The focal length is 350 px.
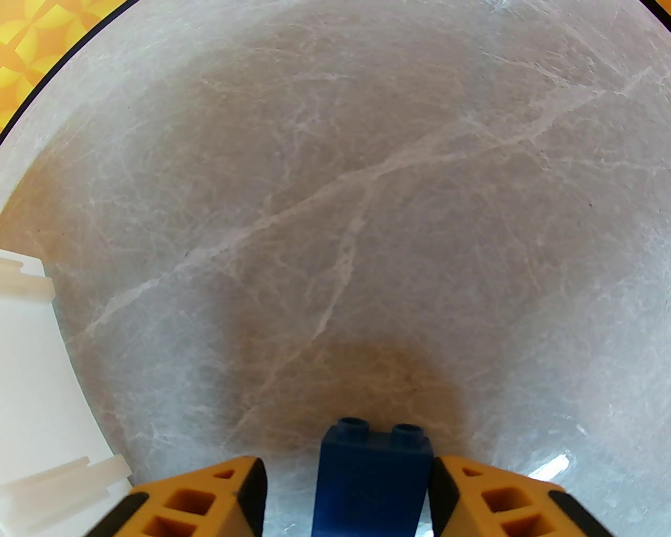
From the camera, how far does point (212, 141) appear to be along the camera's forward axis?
122 mm

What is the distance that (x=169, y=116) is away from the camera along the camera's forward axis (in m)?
0.128

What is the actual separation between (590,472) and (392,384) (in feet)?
0.292

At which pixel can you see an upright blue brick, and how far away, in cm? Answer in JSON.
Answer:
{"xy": [372, 485], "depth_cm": 8.4}

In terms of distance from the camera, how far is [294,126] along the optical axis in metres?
0.118

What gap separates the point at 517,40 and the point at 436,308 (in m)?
0.129

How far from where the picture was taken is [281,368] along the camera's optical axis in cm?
11.0

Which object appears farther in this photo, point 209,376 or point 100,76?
point 100,76

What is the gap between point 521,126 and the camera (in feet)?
0.350

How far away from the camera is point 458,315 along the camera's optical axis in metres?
0.104

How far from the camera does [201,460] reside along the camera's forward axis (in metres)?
0.111

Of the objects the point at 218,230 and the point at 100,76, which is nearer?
the point at 218,230

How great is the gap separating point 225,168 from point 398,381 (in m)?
0.096

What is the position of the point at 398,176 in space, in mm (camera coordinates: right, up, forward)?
(19, 37, 111)

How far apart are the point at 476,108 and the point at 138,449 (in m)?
0.188

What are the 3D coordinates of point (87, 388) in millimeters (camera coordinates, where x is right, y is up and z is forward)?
(-113, -45, 120)

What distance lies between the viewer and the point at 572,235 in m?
0.101

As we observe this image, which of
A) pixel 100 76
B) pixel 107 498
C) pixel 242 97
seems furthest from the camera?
pixel 100 76
